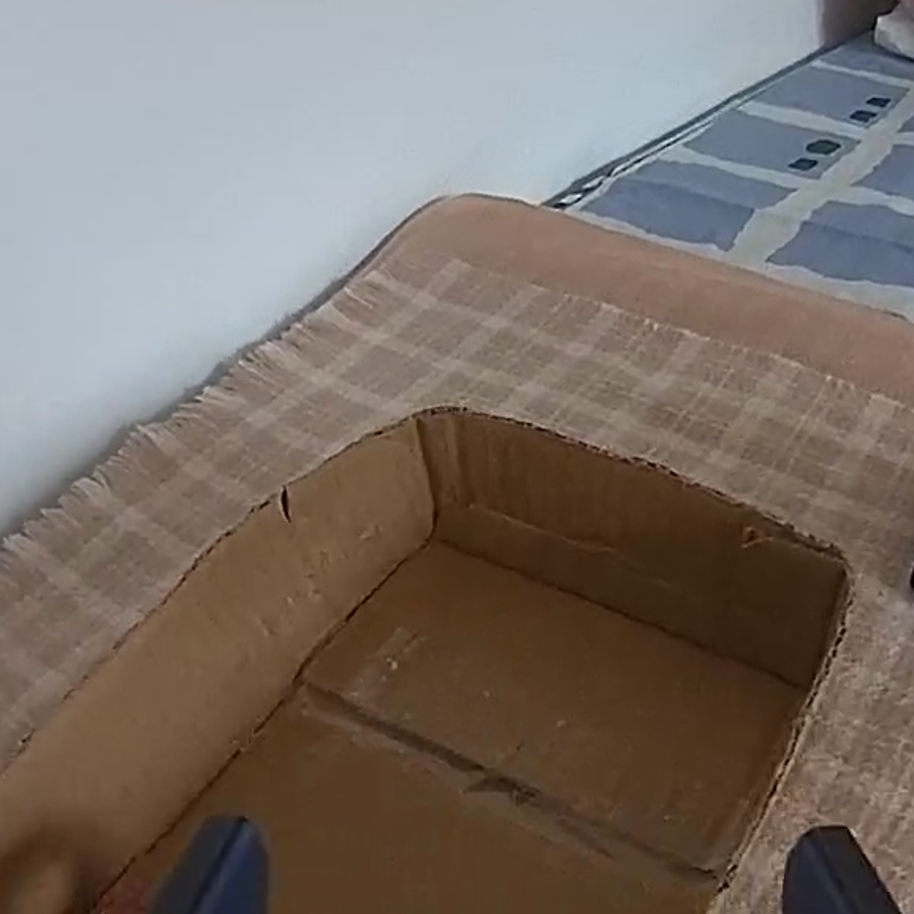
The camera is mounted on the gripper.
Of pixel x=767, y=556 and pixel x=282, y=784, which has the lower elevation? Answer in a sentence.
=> Pixel x=282, y=784 is lower.
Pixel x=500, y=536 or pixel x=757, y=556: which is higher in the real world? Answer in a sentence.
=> Pixel x=757, y=556 is higher.
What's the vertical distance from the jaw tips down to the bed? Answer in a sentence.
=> I'd estimate 0.139 m.
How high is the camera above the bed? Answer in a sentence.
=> It's 0.256 m up.
